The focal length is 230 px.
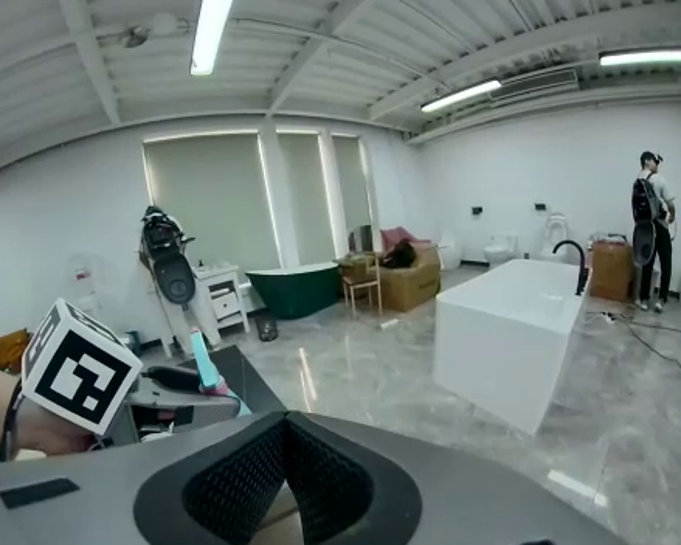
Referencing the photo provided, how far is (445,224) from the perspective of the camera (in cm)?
447.7

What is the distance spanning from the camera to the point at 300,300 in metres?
2.688

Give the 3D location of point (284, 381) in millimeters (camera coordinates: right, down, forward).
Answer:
(-391, 796, 1563)

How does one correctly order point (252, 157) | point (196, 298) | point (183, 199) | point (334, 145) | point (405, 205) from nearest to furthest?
point (196, 298), point (183, 199), point (252, 157), point (334, 145), point (405, 205)

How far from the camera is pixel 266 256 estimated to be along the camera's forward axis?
10.001 ft

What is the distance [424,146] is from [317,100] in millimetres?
2433

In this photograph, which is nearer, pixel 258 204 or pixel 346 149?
pixel 258 204

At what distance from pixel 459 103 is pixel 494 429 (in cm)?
433.1

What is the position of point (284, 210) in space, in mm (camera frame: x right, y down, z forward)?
(-738, -853, 3076)

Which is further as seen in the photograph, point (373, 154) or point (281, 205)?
point (373, 154)

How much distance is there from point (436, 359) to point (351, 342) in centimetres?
82.8

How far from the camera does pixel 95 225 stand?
169.2cm

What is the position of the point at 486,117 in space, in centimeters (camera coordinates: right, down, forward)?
(231.5, -238.6, 313.0)

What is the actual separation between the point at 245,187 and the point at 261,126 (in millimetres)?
859

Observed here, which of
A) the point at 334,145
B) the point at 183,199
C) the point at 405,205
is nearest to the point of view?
the point at 183,199

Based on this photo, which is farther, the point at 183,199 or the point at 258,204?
the point at 258,204

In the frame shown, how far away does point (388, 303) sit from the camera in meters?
2.729

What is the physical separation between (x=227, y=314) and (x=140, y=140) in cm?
229.4

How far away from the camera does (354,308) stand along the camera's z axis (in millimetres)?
2613

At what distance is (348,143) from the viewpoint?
12.194 ft

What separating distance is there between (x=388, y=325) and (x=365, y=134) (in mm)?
3229

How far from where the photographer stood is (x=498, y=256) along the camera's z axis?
324.3 cm

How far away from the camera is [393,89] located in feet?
9.562
